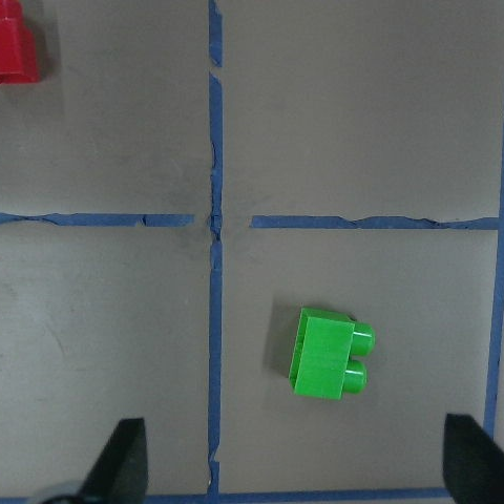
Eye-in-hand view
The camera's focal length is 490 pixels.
I'd like to know the vertical offset, gripper frame, from my fingers' line to the red block @ <3, 41>.
Answer:
Looks like 7.2 inches up.
The red block @ <3, 41>: how far in front of the fingers, along the direction the hand points?
Answer:
That'd be 7.8 inches.
Do you need to move left to be aligned with the red block @ <3, 41>?
Answer:
Yes.
